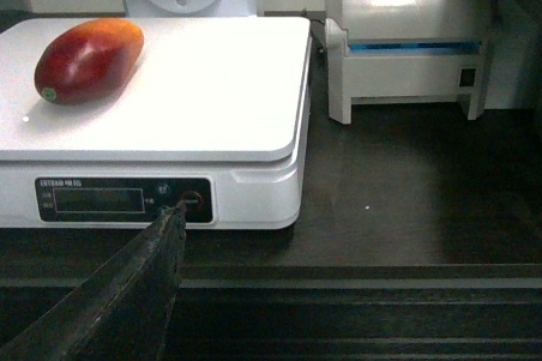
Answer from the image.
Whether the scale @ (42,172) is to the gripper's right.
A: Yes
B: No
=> B
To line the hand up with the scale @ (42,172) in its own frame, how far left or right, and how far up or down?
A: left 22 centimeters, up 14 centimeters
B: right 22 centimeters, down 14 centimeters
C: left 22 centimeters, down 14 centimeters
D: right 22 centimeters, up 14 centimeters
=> C
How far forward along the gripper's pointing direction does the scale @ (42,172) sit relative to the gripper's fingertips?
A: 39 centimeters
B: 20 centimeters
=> B
